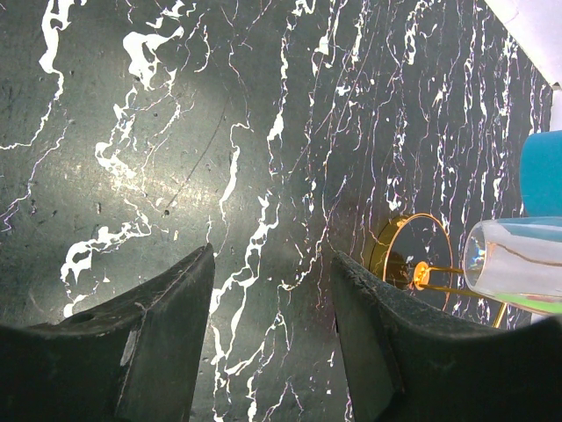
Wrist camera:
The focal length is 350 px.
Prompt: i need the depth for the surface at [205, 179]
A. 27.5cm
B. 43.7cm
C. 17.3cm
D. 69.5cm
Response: A. 27.5cm

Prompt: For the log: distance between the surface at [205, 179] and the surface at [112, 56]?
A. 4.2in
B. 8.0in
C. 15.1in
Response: A. 4.2in

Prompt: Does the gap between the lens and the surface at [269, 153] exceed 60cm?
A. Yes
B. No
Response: B. No

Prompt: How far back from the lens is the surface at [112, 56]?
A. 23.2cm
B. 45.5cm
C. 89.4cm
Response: A. 23.2cm

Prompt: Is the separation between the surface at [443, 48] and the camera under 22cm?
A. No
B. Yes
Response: A. No

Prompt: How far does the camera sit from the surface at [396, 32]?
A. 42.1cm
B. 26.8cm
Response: A. 42.1cm

